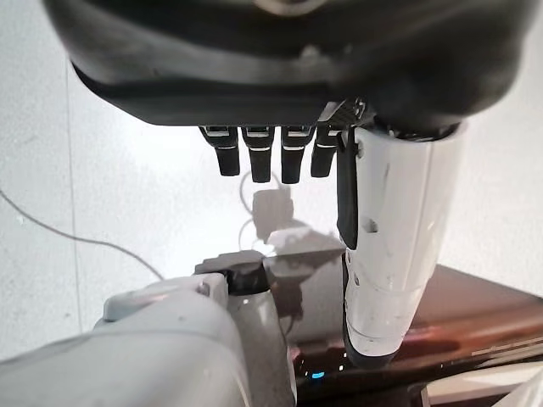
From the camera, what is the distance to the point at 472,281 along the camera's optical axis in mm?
322

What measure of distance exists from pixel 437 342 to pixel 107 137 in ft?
2.306

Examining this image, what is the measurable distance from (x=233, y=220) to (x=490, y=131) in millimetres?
687

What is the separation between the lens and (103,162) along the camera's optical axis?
0.612 meters

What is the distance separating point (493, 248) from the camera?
64.5cm

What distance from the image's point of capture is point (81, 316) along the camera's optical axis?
0.551 meters

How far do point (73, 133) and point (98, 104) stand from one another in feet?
0.284

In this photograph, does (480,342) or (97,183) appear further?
(97,183)

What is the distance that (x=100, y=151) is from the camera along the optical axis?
61.7 centimetres

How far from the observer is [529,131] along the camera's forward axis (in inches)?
27.98

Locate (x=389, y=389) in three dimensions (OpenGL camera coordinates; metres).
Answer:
(0.087, -0.149, -0.218)

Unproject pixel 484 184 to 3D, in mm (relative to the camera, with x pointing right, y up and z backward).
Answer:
(504, 40, -673)

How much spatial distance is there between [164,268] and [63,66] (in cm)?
53.6

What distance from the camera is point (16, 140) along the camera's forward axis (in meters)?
0.607

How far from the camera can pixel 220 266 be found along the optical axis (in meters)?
0.588

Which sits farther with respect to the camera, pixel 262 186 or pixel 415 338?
pixel 262 186

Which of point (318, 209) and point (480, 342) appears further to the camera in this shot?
point (318, 209)

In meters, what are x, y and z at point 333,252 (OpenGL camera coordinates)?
(0.121, -0.115, -0.612)

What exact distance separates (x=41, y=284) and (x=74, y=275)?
63mm

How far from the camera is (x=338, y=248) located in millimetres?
616

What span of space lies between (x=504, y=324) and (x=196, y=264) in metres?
0.508
